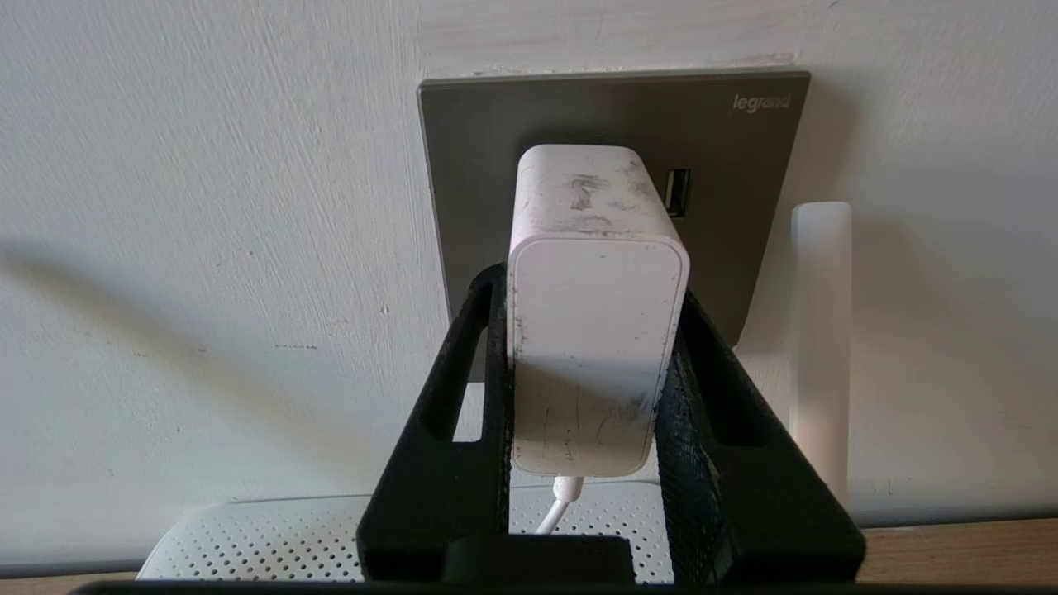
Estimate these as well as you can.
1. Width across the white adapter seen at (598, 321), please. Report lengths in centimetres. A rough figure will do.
About 3 cm, judging by the image.
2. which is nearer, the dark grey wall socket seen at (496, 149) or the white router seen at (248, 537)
The dark grey wall socket, it seems.
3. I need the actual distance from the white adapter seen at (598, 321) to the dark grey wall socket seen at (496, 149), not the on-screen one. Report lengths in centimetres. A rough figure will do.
I get 6 cm.
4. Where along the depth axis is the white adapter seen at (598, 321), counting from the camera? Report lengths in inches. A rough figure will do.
It's 4 in away.
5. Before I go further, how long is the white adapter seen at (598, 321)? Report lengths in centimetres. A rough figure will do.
Estimated 7 cm.
